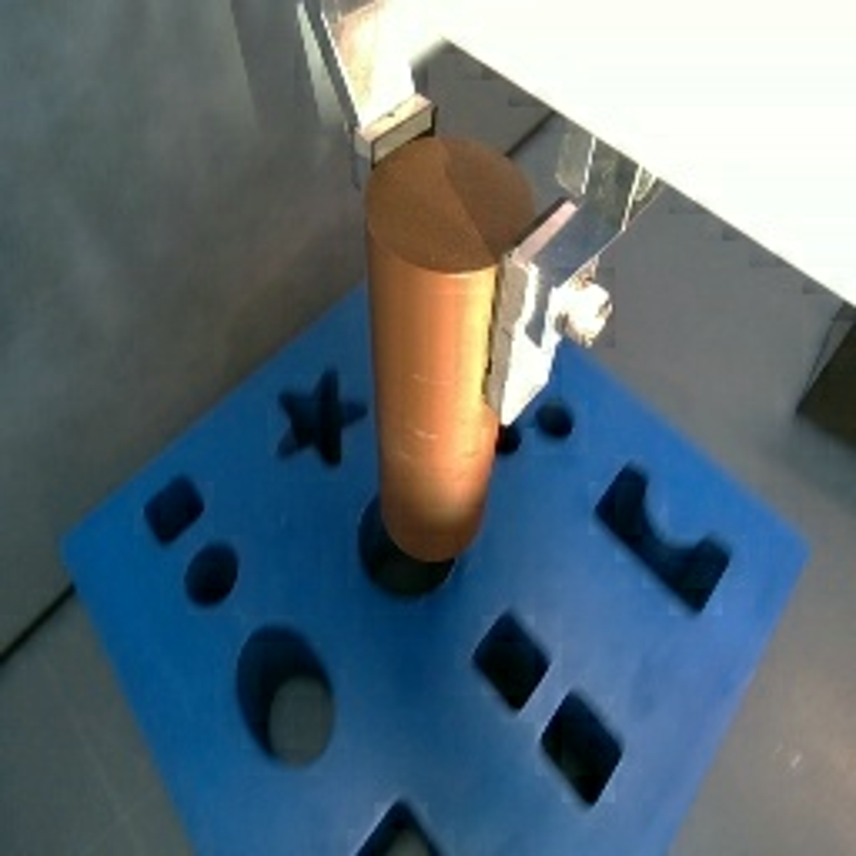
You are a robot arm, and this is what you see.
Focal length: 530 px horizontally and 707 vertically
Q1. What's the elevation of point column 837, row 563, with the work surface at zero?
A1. Measured up from the work surface, point column 837, row 563 is at 0.0 cm.

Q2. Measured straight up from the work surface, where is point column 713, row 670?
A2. Measured up from the work surface, point column 713, row 670 is at 4.9 cm.

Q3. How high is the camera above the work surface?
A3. The camera is 24.8 cm above the work surface.

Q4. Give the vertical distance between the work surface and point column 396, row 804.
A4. Relative to the work surface, the height of point column 396, row 804 is 4.7 cm.

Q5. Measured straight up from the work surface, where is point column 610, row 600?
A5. Relative to the work surface, the height of point column 610, row 600 is 4.9 cm.

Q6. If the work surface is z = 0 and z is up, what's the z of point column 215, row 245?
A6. Measured up from the work surface, point column 215, row 245 is at 5.8 cm.

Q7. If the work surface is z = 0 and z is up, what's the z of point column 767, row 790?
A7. Relative to the work surface, the height of point column 767, row 790 is 0.0 cm.

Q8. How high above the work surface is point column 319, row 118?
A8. Point column 319, row 118 is 7.2 cm above the work surface.

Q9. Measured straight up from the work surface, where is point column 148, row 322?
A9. Relative to the work surface, the height of point column 148, row 322 is 5.1 cm.

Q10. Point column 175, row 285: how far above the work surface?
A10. Relative to the work surface, the height of point column 175, row 285 is 5.5 cm.

